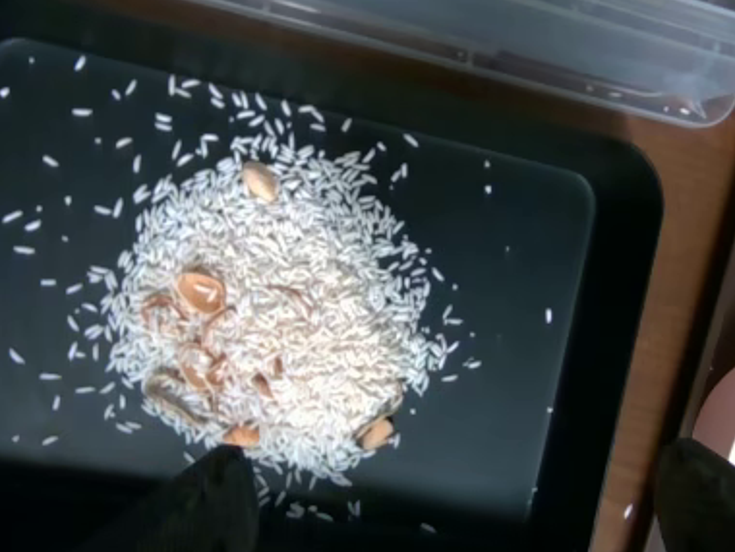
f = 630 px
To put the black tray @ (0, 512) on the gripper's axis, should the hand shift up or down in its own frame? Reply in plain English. Move down.
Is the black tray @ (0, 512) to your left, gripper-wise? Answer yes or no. Yes.
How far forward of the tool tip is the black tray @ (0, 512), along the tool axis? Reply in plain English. 3.7 inches more.
